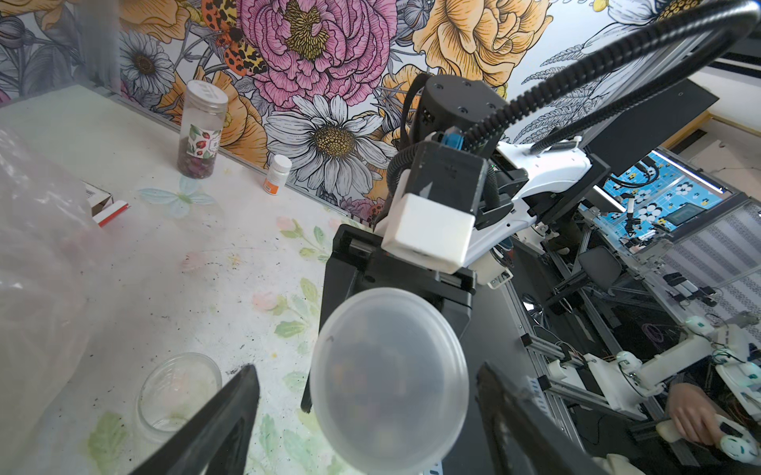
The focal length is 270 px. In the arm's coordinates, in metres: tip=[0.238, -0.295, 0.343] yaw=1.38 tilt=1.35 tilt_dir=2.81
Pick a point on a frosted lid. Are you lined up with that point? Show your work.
Frosted lid: pixel (389, 381)
Where the gripper would land if lowered vertically: (372, 380)
Gap right in the picture ≈ 0.003 m
Gap up in the picture ≈ -0.001 m
Picture right, in the arm's axes = (cos(yaw), sin(yaw)) = (cos(1.38), sin(1.38)) = (0.190, 0.982)
Picture up, in the arm's axes = (-sin(yaw), cos(yaw)) = (-0.982, 0.190)
Move = gap right · picture right + gap up · picture up = 0.003 · (0.190, 0.982) + (-0.001) · (-0.982, 0.190) = (0.002, 0.003) m
Goal = tip + move = (0.238, -0.295) + (0.002, 0.003) = (0.240, -0.292) m
Length of the move = √(0.002² + 0.003²) = 0.004 m
Lined up (within 0.02 m)? 0.004 < 0.02, so yes
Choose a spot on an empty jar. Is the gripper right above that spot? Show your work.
Empty jar: pixel (178, 395)
Where the gripper would land if lowered vertically: (372, 380)
Gap right in the picture ≈ -0.062 m
Gap up in the picture ≈ 0.034 m (measured parallel to the ground, though from here the point appears below the landing spot)
Picture right, in the arm's axes = (cos(yaw), sin(yaw)) = (cos(1.38), sin(1.38)) = (0.190, 0.982)
Picture up, in the arm's axes = (-sin(yaw), cos(yaw)) = (-0.982, 0.190)
Move = gap right · picture right + gap up · picture up = -0.062 · (0.190, 0.982) + 0.034 · (-0.982, 0.190) = (-0.045, -0.054) m
Goal = tip + move = (0.238, -0.295) + (-0.045, -0.054) = (0.193, -0.349) m
Length of the move = √((-0.045)² + (-0.054)²) = 0.070 m
Lined up (within 0.02 m)? 0.070 ≥ 0.02, so no
